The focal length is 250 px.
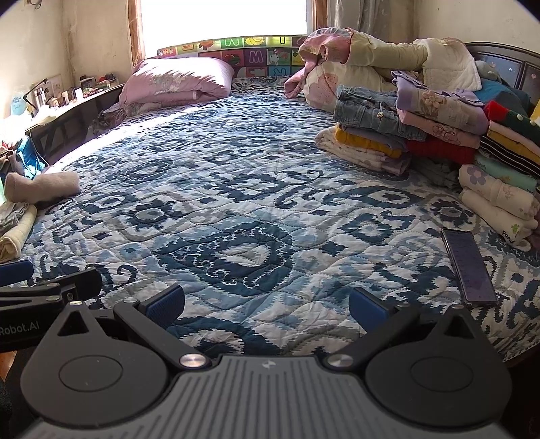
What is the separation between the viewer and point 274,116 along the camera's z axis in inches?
37.70

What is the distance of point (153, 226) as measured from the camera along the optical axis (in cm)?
42.5

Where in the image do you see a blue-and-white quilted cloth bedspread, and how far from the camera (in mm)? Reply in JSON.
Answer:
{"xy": [236, 189], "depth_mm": 509}

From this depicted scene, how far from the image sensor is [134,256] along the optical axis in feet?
1.20

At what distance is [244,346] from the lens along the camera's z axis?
265 mm

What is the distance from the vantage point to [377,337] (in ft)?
0.22

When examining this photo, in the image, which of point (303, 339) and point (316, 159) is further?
point (316, 159)

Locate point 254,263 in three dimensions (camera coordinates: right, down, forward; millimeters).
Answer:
(-17, 50, 359)

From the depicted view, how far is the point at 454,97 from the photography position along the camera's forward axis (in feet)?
1.33

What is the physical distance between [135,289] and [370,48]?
103.0 cm

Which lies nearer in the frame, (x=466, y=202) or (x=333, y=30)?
(x=466, y=202)

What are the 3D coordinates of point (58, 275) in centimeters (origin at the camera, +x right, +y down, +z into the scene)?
(-36.8, 8.4, 32.6)

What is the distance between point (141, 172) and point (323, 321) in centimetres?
56.8

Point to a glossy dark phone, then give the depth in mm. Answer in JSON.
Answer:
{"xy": [469, 267], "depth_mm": 309}

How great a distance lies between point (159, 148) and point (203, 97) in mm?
730

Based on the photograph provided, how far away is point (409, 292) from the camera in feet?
0.97

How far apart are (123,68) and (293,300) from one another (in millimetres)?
2272

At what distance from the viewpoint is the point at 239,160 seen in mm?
612

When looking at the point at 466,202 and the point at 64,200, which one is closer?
the point at 466,202
